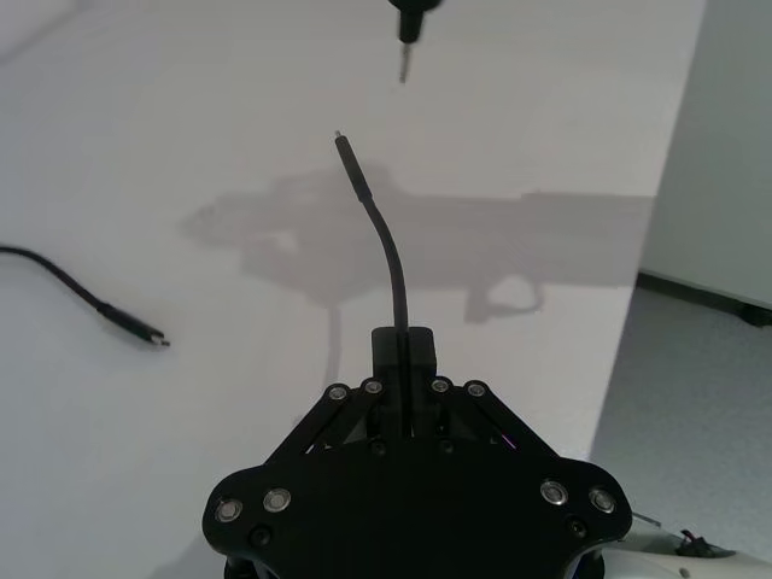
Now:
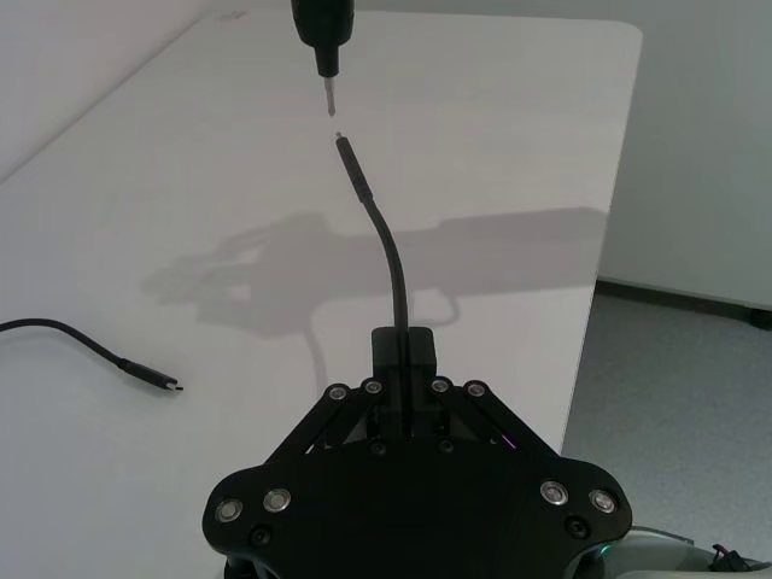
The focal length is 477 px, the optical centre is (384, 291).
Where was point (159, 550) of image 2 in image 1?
[134, 523]
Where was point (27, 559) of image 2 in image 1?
out of view
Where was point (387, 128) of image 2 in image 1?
[415, 72]
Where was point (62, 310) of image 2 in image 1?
[37, 241]
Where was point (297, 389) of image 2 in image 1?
[299, 354]
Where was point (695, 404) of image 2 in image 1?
[677, 393]
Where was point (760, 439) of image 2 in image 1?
[735, 432]
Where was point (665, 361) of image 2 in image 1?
[653, 347]
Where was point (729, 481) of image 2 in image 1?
[699, 469]
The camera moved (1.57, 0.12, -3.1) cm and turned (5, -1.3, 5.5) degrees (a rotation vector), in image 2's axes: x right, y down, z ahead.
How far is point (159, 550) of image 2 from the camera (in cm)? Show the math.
Same point in image 1: (134, 523)
Lens distortion: small
With the camera's turn undone = (134, 523) rotated by (-5, 1.3, -5.5) degrees = (162, 598)
Parallax in y = 598 - 550 = 48 px
Pixels from centre = 598 - 291 = 307 px
Depth = (focal length · move down - pixels from centre · move ahead) / parallax = (477 · 0.12 - 307 · (-3.1)) / 48 = (57.24 - (-951.7)) / 48 = 1008.94 / 48 = 21.0 cm
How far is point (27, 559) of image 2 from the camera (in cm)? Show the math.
Same point in image 1: out of view, so can't triangulate
Depth by eye ≈ 21.6 cm
